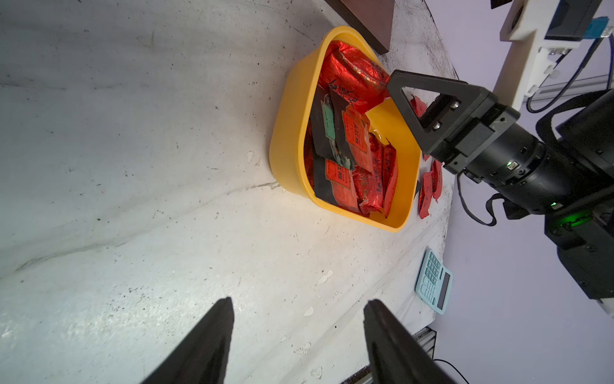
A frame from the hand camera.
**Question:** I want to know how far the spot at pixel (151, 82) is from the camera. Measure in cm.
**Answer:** The depth is 15.8 centimeters.

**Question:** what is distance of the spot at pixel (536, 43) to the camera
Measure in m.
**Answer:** It's roughly 0.173 meters from the lens.

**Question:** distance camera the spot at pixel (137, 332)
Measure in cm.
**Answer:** Approximately 16.4 centimeters.

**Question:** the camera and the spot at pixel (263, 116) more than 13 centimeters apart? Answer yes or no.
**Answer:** yes

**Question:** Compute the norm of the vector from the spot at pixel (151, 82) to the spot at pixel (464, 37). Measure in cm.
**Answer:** Approximately 67.9 centimeters.

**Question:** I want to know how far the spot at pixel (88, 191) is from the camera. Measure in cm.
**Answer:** It's roughly 14.0 centimeters from the lens.

